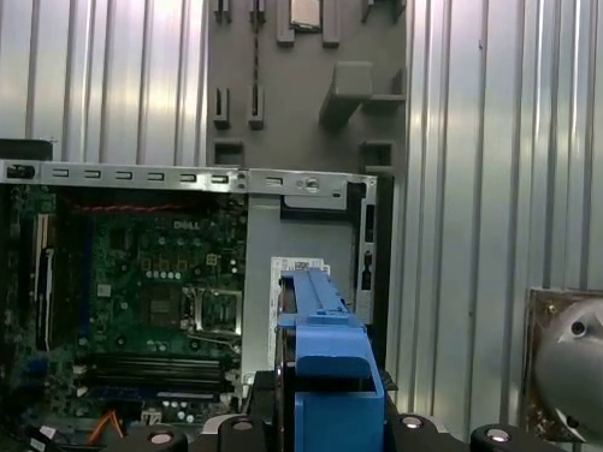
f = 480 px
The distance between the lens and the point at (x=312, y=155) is 49.5 centimetres.
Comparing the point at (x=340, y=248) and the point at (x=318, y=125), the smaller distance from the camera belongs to the point at (x=340, y=248).
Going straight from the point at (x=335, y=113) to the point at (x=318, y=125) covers 6.3 centimetres.
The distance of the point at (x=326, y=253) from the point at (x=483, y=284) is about 24.7 centimetres.
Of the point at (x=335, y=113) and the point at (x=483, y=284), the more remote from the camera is the point at (x=483, y=284).
